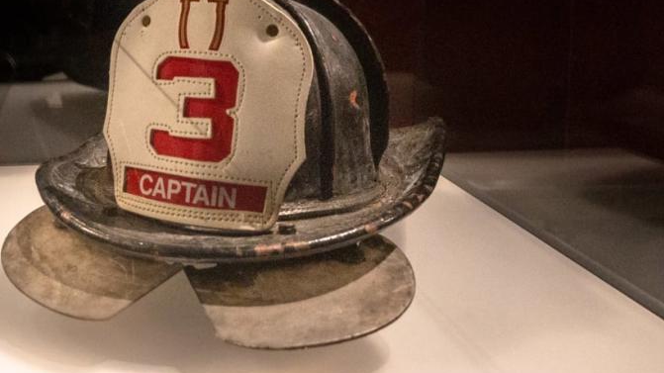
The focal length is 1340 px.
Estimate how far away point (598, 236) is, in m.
0.96
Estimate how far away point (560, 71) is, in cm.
105.6
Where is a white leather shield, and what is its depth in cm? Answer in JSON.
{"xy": [208, 104], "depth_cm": 80.6}
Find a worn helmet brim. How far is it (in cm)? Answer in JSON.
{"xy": [286, 239], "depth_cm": 78.3}
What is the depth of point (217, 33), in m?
0.81
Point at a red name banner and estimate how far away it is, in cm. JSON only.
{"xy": [194, 191], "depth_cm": 80.4}
